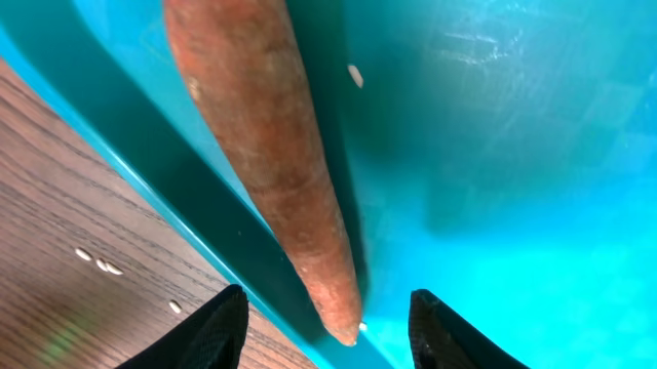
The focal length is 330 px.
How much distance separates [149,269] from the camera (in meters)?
0.129

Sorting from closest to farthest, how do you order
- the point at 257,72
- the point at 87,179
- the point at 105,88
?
the point at 257,72 → the point at 105,88 → the point at 87,179

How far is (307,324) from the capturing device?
12.0 cm

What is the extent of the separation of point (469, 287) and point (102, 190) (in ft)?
0.447

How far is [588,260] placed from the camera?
117 millimetres

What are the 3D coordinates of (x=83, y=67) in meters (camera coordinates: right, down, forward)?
(-0.067, -0.032, 0.090)

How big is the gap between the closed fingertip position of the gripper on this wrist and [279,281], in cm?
2.7

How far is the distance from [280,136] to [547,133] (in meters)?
0.079

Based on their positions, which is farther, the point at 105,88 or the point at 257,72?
the point at 105,88

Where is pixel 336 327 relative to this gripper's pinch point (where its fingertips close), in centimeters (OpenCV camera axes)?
(0.3, 1.6, 2.2)

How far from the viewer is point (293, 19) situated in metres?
0.088

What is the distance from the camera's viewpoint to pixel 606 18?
8.5 centimetres

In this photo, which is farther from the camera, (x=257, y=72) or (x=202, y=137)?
(x=202, y=137)

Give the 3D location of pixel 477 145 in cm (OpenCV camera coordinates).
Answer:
(4.5, -1.2, 10.0)

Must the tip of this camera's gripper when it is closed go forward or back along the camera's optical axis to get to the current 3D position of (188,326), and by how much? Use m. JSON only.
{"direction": "back", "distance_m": 0.028}

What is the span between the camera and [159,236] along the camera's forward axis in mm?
122

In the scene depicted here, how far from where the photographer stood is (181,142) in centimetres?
10.3

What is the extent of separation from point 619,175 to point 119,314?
19.2 cm

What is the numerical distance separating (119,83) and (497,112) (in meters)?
0.109

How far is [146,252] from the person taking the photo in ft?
0.412

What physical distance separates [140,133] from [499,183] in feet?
0.362

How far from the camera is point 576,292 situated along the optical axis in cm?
12.3

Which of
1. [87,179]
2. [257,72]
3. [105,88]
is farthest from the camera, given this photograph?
[87,179]

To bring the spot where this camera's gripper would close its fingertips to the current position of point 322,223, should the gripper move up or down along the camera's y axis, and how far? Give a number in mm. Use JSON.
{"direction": "up", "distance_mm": 23}

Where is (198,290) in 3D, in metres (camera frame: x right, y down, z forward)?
(-0.052, 0.042, 0.132)

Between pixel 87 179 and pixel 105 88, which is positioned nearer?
pixel 105 88

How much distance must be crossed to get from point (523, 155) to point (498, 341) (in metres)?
0.081
